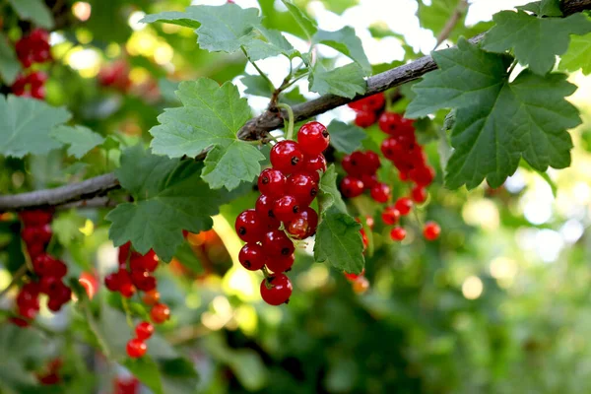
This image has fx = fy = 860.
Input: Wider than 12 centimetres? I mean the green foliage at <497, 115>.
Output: No
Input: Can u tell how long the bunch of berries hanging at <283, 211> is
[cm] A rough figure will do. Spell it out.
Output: Five centimetres
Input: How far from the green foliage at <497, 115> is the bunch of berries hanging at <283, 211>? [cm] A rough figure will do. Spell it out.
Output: Seven centimetres
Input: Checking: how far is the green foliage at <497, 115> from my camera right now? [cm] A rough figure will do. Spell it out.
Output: Twenty-six centimetres
